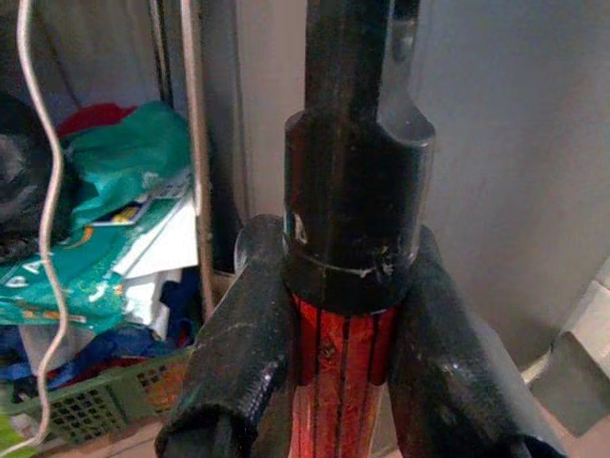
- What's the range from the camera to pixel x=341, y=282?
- 0.062 metres
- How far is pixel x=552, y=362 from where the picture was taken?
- 0.870 metres
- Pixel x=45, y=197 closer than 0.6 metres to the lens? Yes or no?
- yes
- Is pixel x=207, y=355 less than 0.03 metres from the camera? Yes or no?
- no
